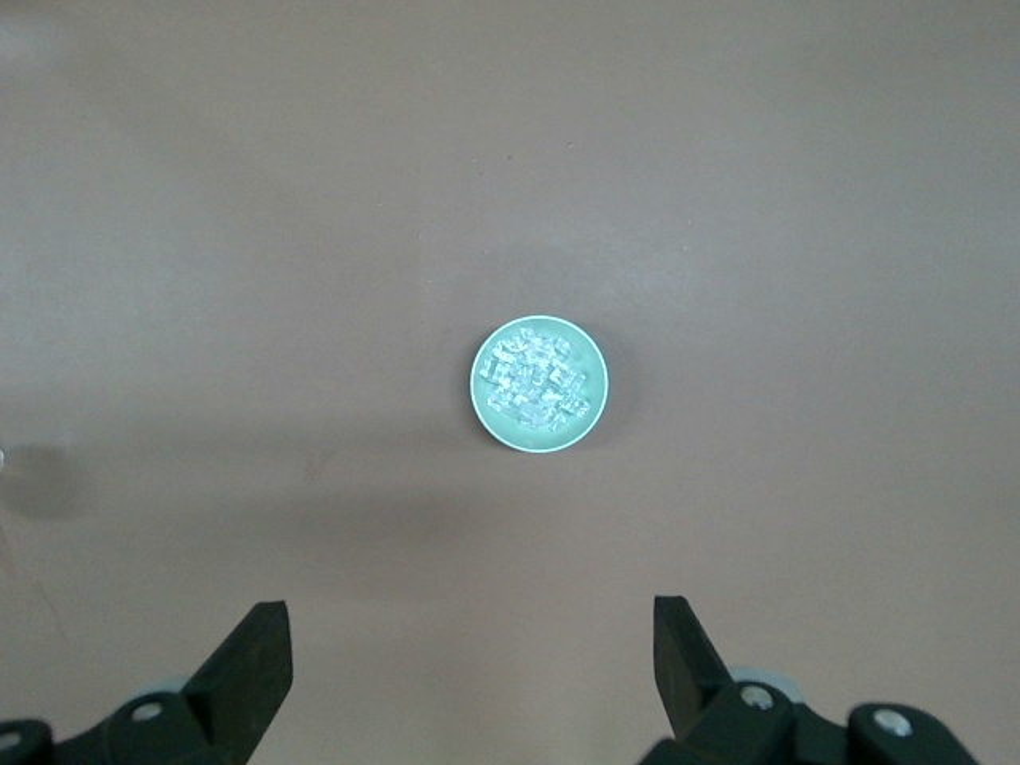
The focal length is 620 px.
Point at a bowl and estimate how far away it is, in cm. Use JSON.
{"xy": [585, 359], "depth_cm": 63.2}
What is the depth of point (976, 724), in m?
0.69
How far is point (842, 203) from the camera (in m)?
0.64
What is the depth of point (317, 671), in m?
0.69
